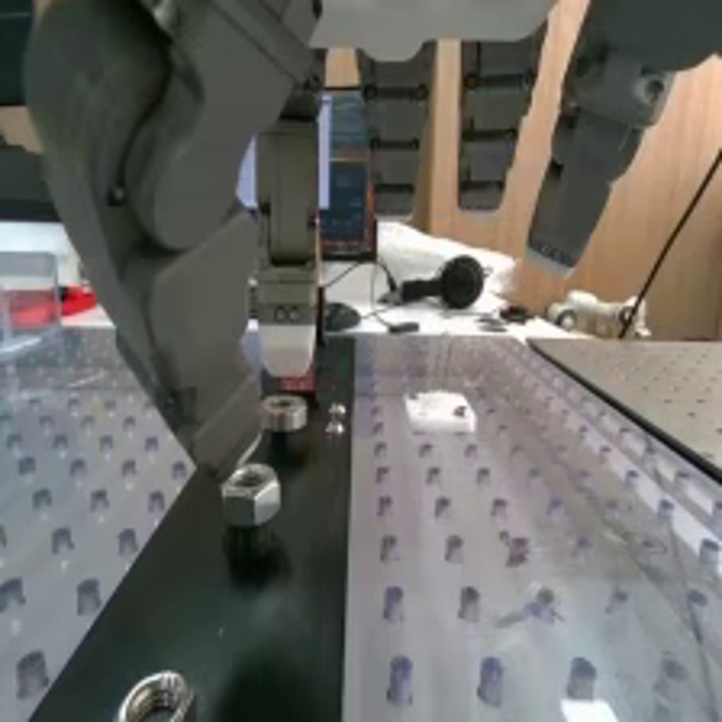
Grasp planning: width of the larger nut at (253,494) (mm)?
18mm
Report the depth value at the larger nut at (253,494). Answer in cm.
14.6cm
